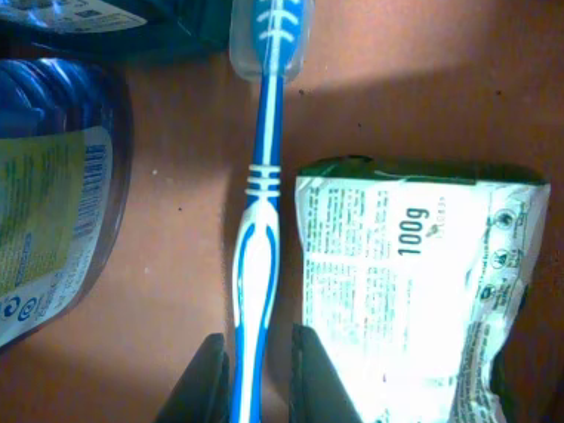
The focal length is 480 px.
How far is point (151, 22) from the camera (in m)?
0.108
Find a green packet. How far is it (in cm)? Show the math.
Location: (424, 229)
Edge pixels: (303, 299), (516, 310)
Span in the image = √((516 - 303)² + (310 - 299)²) = 213 px
Physical span ≈ 4.7 cm
Distance = focal length × physical span / span in the image = 480 × 4.7 / 213 = 10.6 cm
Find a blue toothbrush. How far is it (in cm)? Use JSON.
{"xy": [279, 8], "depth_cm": 10.9}
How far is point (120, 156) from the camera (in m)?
0.144
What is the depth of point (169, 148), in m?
0.150
